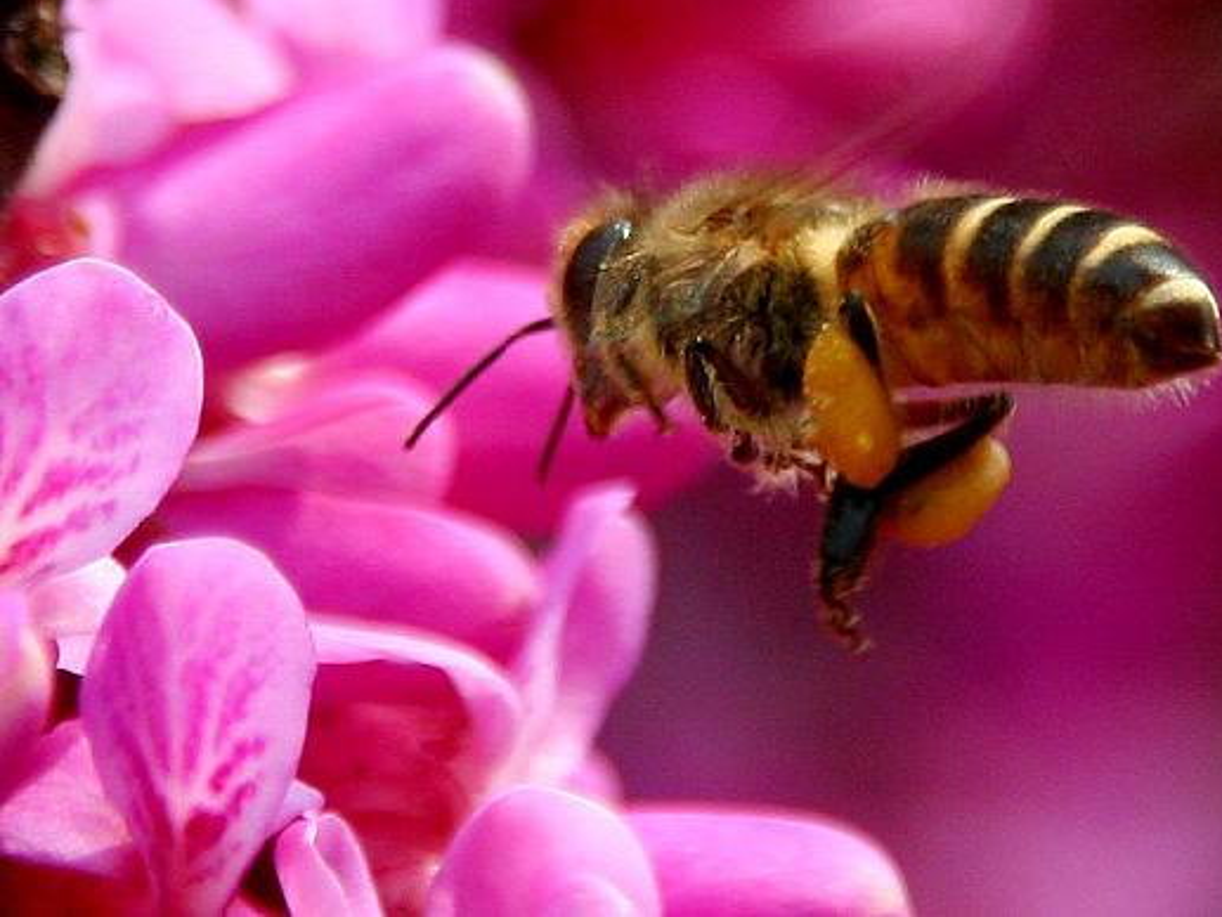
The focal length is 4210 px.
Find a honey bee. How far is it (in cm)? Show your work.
Pixel: (863, 336)
Opposite edges: (502, 343), (1218, 336)
Apparent size = sqrt((1218 - 502)^2 + (343 - 336)^2) = 716 px
True size ≈ 1.3 cm
Distance = focal length * true size / apparent size = 4210 * 1.3 / 716 = 7.6 cm
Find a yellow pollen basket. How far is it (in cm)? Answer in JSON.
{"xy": [852, 410], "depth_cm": 7.5}
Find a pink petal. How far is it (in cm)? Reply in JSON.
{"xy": [327, 204], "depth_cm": 7.5}
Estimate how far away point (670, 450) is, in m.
0.079
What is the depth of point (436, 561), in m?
0.072
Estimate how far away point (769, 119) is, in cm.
10.6
